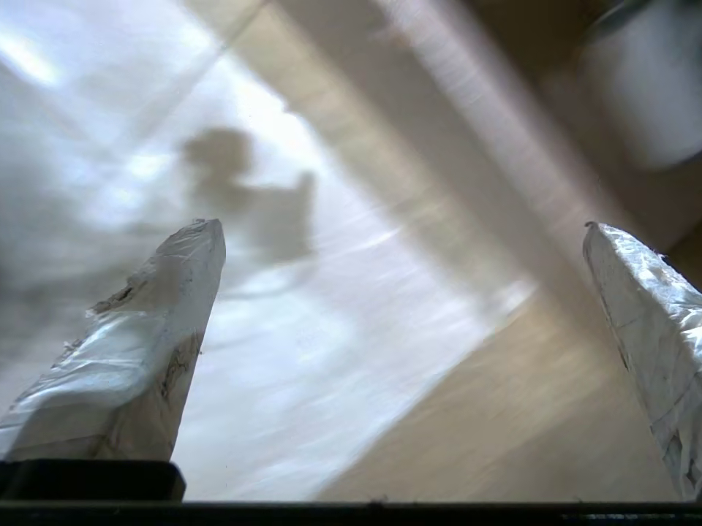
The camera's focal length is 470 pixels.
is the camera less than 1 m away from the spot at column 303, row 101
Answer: yep
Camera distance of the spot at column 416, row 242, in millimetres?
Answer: 690
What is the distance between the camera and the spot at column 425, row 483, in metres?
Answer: 0.669
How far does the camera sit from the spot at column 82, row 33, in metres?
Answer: 0.561
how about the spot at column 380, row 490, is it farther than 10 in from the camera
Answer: yep
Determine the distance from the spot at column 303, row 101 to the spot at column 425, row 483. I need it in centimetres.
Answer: 55.3
